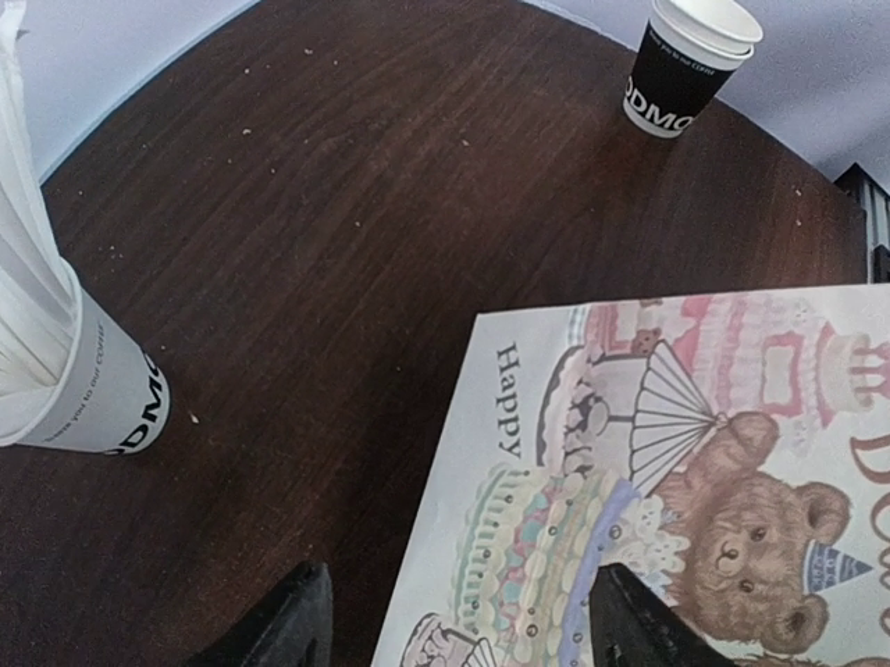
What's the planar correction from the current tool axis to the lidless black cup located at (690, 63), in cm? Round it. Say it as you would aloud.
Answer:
right: seventeen centimetres, up: seventeen centimetres
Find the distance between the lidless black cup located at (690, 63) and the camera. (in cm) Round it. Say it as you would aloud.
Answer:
twenty-seven centimetres
